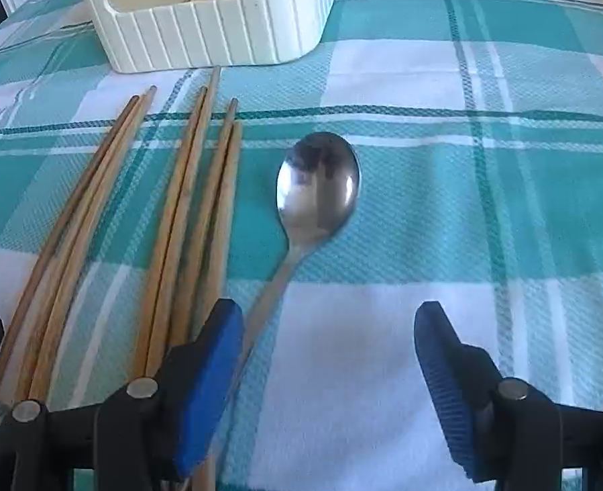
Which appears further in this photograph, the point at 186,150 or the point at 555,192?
the point at 186,150

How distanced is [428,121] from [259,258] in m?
0.105

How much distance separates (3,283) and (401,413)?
0.189 metres

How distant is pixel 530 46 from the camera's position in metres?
0.214

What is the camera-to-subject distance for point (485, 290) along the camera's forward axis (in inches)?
5.37

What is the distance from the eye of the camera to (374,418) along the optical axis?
0.391 ft

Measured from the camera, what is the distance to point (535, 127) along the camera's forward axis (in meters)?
0.175

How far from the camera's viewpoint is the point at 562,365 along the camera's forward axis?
11.6 centimetres

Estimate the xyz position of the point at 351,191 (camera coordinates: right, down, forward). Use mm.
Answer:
(18, -20, 152)

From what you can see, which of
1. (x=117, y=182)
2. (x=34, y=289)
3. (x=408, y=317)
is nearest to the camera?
(x=408, y=317)

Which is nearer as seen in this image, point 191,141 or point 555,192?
point 555,192

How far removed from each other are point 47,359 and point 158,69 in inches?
7.63

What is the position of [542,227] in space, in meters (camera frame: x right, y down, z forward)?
(0.096, -0.005, 0.146)

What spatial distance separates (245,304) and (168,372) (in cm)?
6.2

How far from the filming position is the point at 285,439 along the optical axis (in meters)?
0.119

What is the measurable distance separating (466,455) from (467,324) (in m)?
0.066

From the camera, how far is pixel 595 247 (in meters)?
0.136

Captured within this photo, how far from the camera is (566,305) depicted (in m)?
0.126

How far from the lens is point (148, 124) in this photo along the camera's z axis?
213mm

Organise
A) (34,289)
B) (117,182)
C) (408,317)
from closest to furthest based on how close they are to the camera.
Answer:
(408,317) → (34,289) → (117,182)

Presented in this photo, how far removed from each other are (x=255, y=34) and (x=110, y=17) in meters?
0.099

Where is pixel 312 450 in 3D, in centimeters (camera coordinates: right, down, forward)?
(0.3, 6.3, 11.6)

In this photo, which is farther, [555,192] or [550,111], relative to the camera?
[550,111]
